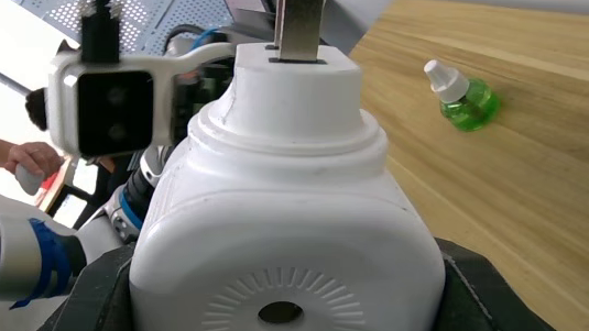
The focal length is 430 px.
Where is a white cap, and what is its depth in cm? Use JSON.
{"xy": [448, 84], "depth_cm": 38.9}
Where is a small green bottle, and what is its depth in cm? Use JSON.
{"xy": [470, 103], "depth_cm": 39.3}
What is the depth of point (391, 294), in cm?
7.4
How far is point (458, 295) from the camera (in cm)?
7.3
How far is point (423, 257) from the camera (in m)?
0.07
